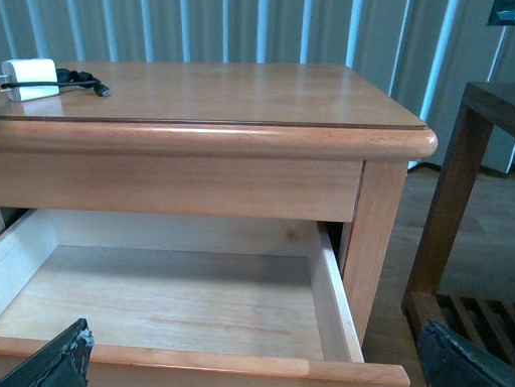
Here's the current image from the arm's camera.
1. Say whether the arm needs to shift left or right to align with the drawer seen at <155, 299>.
Left.
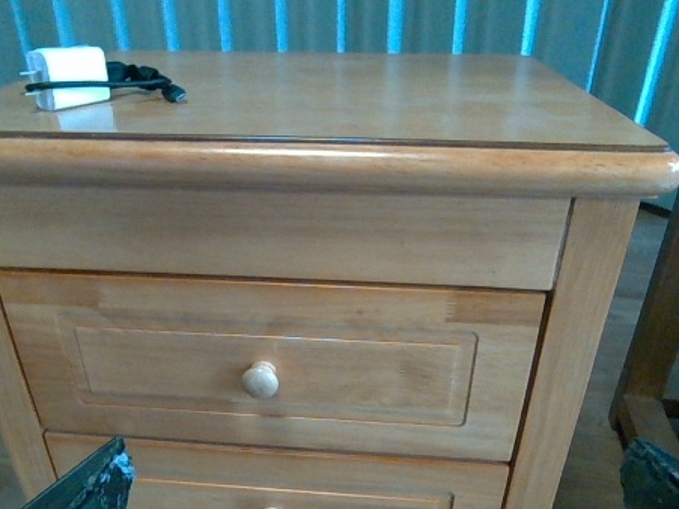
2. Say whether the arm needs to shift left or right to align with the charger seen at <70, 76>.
Left.
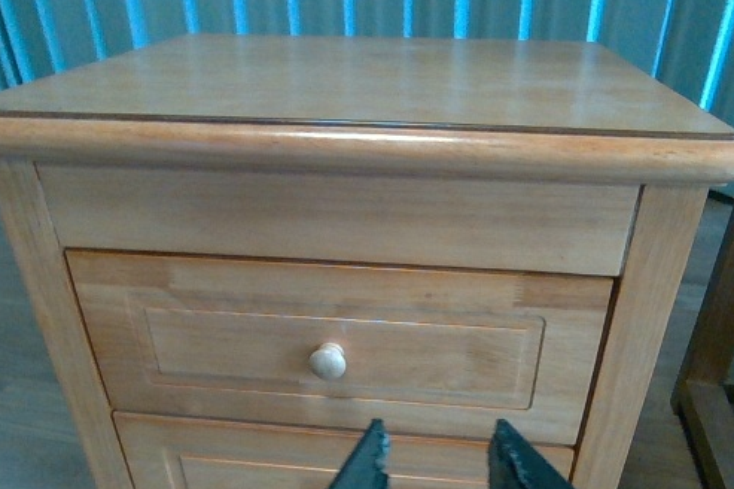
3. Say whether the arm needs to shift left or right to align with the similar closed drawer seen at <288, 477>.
Left.
